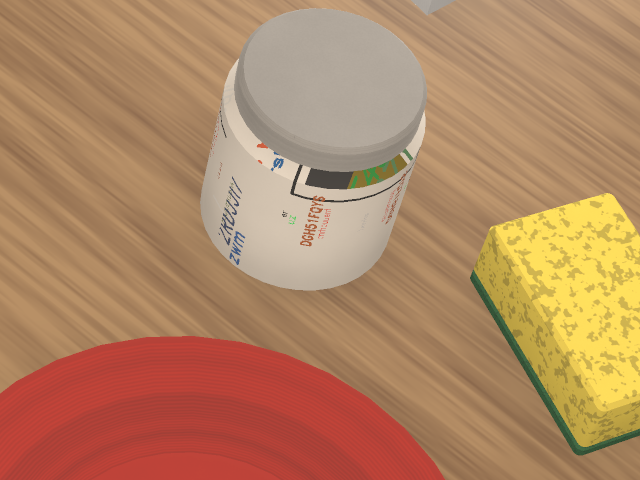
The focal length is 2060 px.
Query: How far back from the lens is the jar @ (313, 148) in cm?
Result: 81.1 cm
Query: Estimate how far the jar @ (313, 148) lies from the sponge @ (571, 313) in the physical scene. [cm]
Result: 13.5 cm
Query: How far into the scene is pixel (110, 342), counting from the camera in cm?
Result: 85.4 cm
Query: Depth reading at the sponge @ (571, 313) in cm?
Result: 85.8 cm
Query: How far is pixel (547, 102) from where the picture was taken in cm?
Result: 98.0 cm
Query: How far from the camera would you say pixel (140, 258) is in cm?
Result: 88.2 cm
